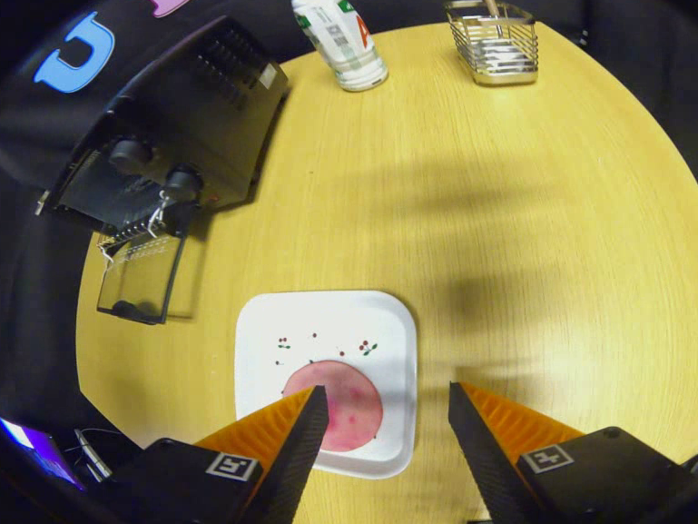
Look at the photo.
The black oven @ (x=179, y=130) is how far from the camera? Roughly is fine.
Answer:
~20 cm
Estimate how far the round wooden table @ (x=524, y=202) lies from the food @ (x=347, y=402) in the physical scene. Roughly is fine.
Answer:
~21 cm
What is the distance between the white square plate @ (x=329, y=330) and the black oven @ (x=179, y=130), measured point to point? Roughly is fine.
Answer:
~23 cm
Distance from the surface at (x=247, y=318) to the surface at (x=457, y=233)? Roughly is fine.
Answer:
~20 cm
